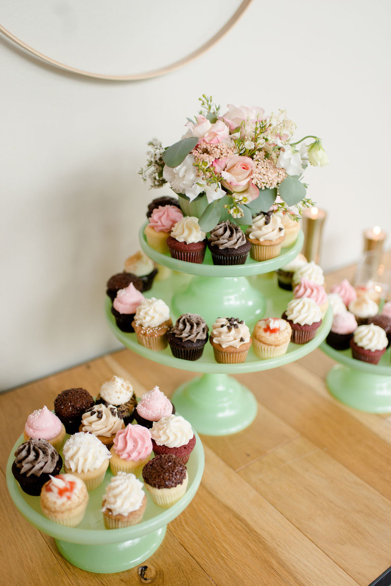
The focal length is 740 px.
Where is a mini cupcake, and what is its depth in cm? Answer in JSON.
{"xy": [35, 465], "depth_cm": 75.5}
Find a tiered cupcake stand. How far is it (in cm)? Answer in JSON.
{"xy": [214, 302], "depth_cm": 93.5}
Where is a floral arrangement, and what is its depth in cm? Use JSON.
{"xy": [236, 163], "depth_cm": 81.4}
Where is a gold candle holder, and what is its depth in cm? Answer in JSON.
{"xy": [312, 232], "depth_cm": 125.8}
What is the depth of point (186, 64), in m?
0.984
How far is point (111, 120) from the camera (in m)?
0.974
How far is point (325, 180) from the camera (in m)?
1.271
